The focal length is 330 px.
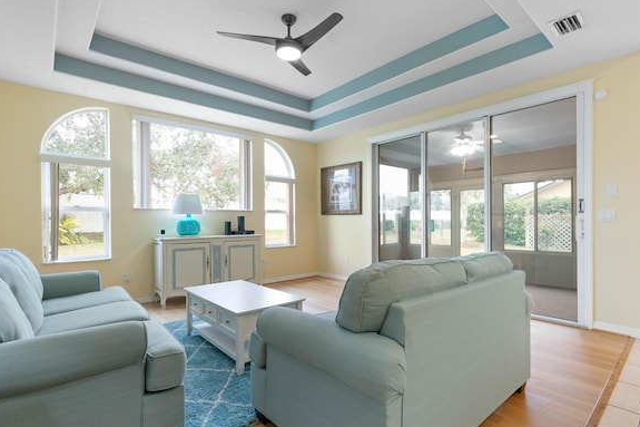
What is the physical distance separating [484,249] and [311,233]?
3107 millimetres

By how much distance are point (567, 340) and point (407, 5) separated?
3.15m

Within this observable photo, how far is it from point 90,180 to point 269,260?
2.72 meters

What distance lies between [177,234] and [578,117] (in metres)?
4.82

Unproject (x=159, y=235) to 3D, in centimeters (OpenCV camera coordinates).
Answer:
(-213, 30, 443)

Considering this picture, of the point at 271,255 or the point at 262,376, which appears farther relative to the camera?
the point at 271,255

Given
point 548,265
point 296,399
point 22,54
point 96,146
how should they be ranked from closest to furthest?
1. point 296,399
2. point 22,54
3. point 548,265
4. point 96,146

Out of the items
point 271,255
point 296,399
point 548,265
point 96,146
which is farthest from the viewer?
point 271,255

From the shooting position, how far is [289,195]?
5.92 m

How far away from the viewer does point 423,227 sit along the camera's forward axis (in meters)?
4.53

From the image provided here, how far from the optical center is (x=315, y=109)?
16.0 ft

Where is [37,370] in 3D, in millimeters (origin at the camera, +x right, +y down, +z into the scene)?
(-1008, 560, 1194)

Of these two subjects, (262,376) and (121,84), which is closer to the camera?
(262,376)

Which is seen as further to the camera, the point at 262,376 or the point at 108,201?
the point at 108,201

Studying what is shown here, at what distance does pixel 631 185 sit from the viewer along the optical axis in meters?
2.87

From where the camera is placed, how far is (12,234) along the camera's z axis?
11.5 ft

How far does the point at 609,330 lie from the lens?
2984 millimetres

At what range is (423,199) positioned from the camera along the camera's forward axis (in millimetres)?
4517

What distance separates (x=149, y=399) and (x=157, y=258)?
3.12 metres

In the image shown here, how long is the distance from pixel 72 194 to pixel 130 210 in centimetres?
61

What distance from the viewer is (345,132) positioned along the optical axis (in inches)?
216

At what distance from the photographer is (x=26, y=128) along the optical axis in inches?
141

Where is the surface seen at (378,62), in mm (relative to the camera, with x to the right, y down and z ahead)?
(675, -1708, 3752)
